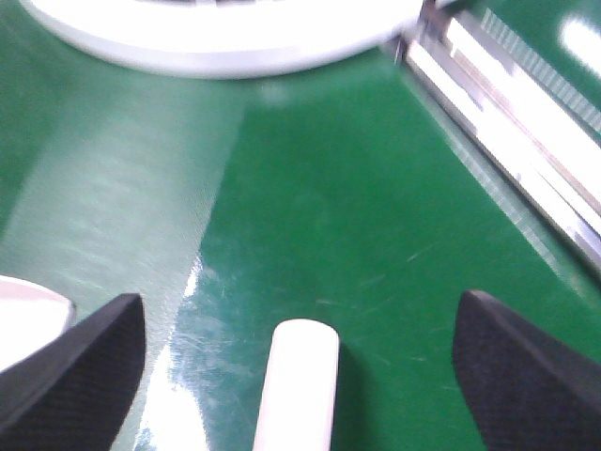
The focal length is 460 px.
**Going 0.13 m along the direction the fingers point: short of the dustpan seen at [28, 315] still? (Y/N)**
Y

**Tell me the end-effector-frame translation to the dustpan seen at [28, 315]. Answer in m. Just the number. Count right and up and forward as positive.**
-0.191, -0.118, 0.185

